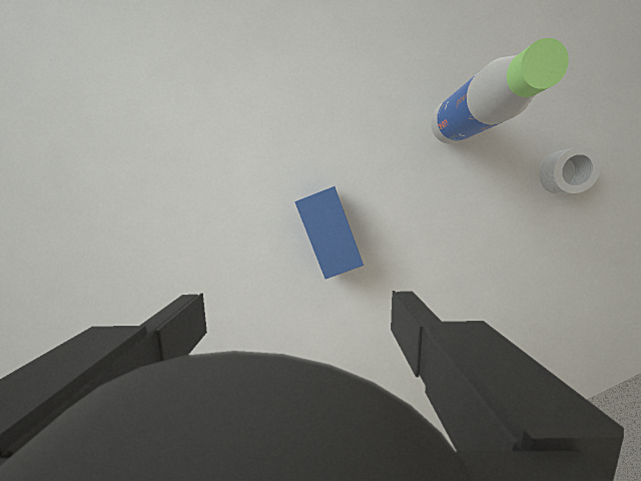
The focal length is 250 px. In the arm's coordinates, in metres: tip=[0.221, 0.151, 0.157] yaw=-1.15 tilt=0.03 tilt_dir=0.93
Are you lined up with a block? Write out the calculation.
Block: pixel (329, 232)
Where the gripper would land: (312, 250)
Error right in the image ≈ 0.019 m
Error up in the image ≈ 0.027 m
Image right, in the arm's axes = (cos(yaw), sin(yaw)) = (cos(-1.15), sin(-1.15)) = (0.408, -0.913)
Image up, in the arm's axes = (-sin(yaw), cos(yaw)) = (0.913, 0.408)
Move = error right × image right + error up × image up = 0.019 × (0.408, -0.913) + 0.027 × (0.913, 0.408) = (0.032, -0.006) m
Target = tip + move = (0.221, 0.151) + (0.032, -0.006) = (0.253, 0.145) m
Length of the move = √(0.032² + (-0.006)²) = 0.033 m
Lined up (within 0.02 m)? 0.033 ≥ 0.02, so no
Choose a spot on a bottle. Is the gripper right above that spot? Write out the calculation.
Bottle: pixel (500, 91)
Where the gripper would land: (312, 250)
Error right in the image ≈ 0.144 m
Error up in the image ≈ 0.135 m
Image right, in the arm's axes = (cos(yaw), sin(yaw)) = (cos(-1.15), sin(-1.15)) = (0.408, -0.913)
Image up, in the arm's axes = (-sin(yaw), cos(yaw)) = (0.913, 0.408)
Move = error right × image right + error up × image up = 0.144 × (0.408, -0.913) + 0.135 × (0.913, 0.408) = (0.182, -0.076) m
Target = tip + move = (0.221, 0.151) + (0.182, -0.076) = (0.403, 0.075) m
Length of the move = √(0.182² + (-0.076)²) = 0.197 m
Lined up (within 0.02 m)? 0.197 ≥ 0.02, so no
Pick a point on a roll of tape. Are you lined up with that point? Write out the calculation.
Roll of tape: pixel (582, 170)
Where the gripper would land: (312, 250)
Error right in the image ≈ 0.299 m
Error up in the image ≈ 0.088 m
Image right, in the arm's axes = (cos(yaw), sin(yaw)) = (cos(-1.15), sin(-1.15)) = (0.408, -0.913)
Image up, in the arm's axes = (-sin(yaw), cos(yaw)) = (0.913, 0.408)
Move = error right × image right + error up × image up = 0.299 × (0.408, -0.913) + 0.088 × (0.913, 0.408) = (0.202, -0.237) m
Target = tip + move = (0.221, 0.151) + (0.202, -0.237) = (0.423, -0.086) m
Length of the move = √(0.202² + (-0.237)²) = 0.311 m
Lined up (within 0.02 m)? 0.311 ≥ 0.02, so no
